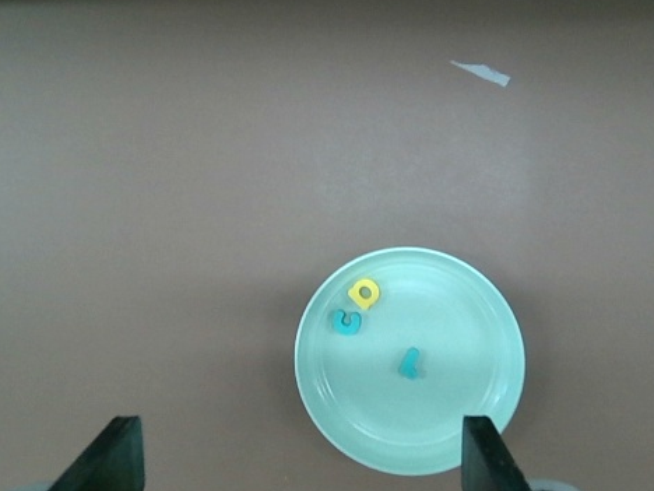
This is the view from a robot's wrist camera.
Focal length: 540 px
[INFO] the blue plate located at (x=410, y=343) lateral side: right
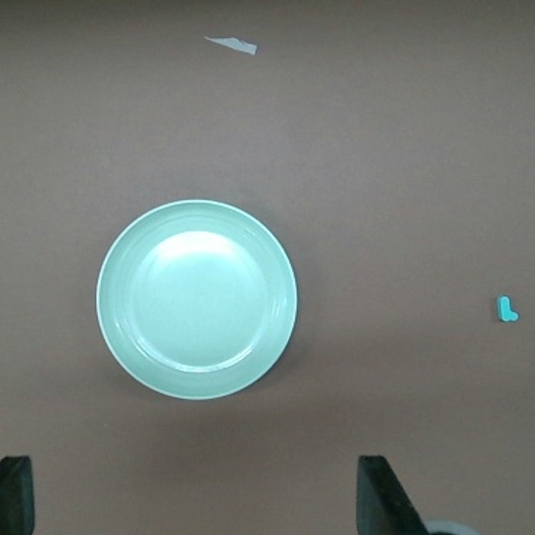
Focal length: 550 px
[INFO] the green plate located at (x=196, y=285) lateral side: left
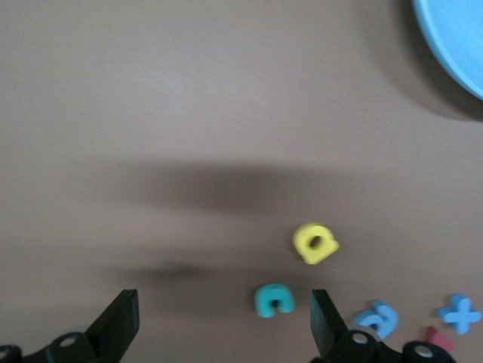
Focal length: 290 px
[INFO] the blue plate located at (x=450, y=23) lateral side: right
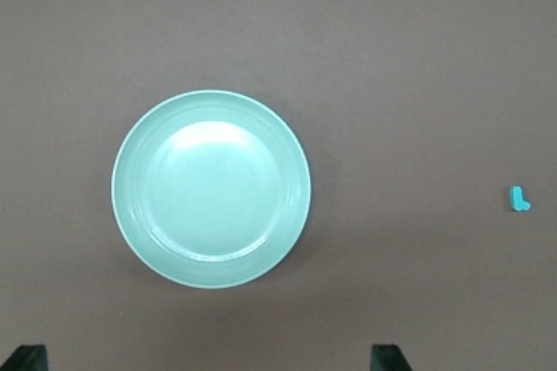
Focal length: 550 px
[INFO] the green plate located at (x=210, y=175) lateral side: left
